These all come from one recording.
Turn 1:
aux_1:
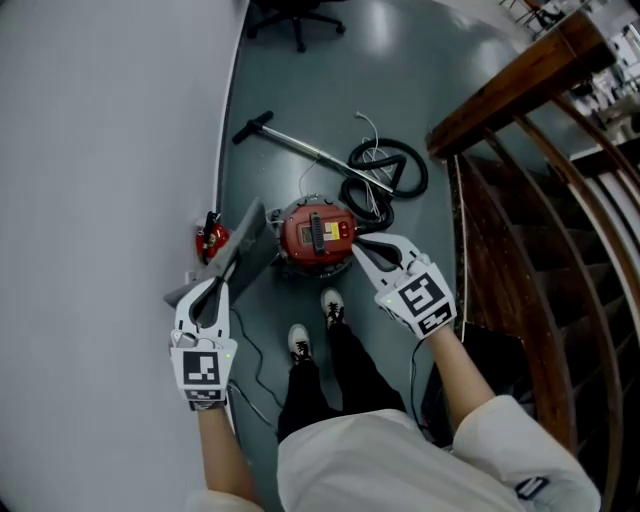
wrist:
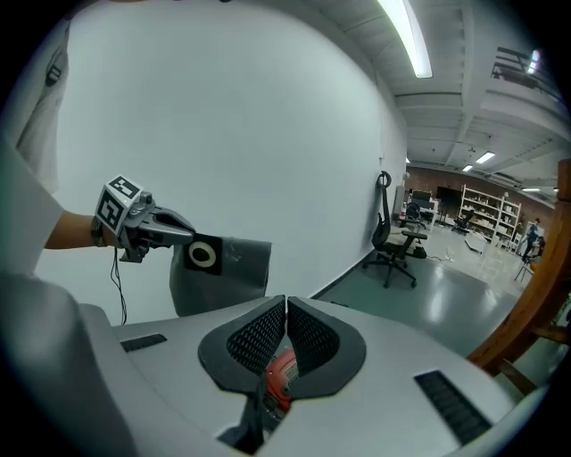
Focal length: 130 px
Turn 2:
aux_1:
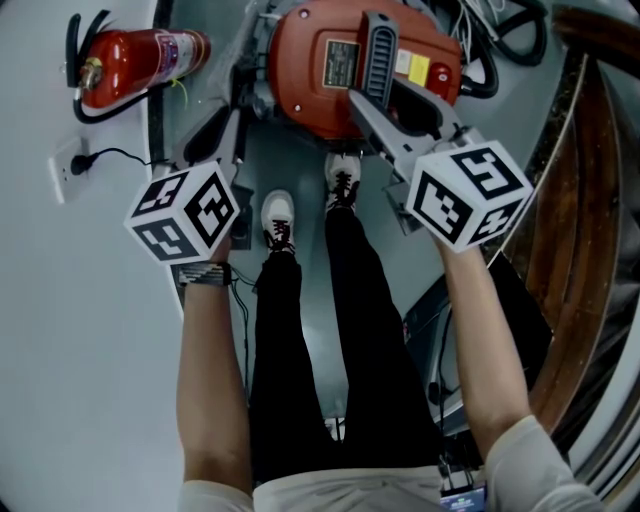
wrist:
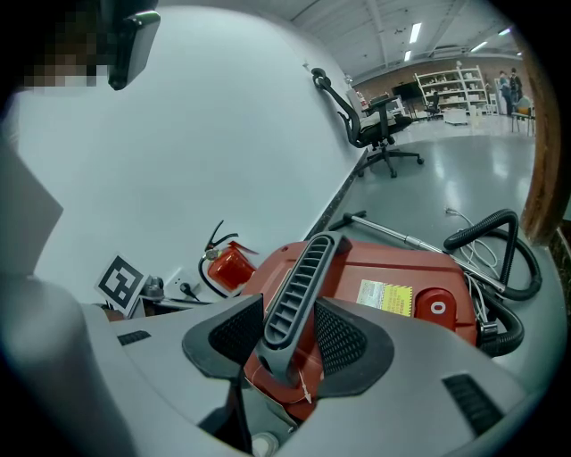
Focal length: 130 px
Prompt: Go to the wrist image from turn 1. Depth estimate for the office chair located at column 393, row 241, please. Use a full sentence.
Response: The camera sees the office chair located at column 393, row 241 at a depth of 1102 millimeters.

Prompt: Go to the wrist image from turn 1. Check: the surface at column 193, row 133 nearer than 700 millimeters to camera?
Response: Yes.

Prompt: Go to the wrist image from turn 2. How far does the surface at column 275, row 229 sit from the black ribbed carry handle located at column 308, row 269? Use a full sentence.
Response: The vector from the black ribbed carry handle located at column 308, row 269 to the surface at column 275, row 229 has a length of 548 millimeters.

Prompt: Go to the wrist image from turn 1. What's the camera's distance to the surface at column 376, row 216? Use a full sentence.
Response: The camera sees the surface at column 376, row 216 at a depth of 1472 millimeters.

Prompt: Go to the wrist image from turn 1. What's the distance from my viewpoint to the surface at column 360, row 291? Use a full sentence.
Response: The depth of the surface at column 360, row 291 is 1164 millimeters.

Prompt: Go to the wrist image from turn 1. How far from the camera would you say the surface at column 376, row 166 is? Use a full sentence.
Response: The picture puts the surface at column 376, row 166 at a depth of 1146 millimeters.

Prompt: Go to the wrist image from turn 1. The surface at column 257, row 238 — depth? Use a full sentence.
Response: The camera sees the surface at column 257, row 238 at a depth of 616 millimeters.

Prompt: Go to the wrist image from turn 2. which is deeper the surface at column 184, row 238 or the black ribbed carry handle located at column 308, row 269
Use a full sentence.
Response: In terms of distance to the camera, between the surface at column 184, row 238 and the black ribbed carry handle located at column 308, row 269 the larger belongs to the surface at column 184, row 238.

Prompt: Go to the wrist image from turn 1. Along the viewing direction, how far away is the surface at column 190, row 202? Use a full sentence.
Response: The surface at column 190, row 202 has a depth from the camera of 408 millimeters.

